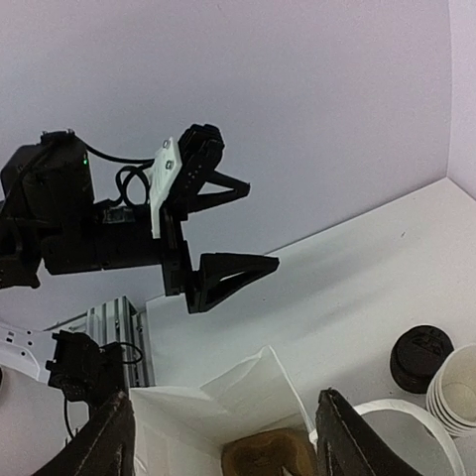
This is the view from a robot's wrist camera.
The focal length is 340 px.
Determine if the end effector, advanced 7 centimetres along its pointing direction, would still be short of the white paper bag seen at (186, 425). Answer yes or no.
Yes.
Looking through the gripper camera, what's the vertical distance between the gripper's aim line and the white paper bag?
Down: 21.3 centimetres.
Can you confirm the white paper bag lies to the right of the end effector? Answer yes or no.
No.
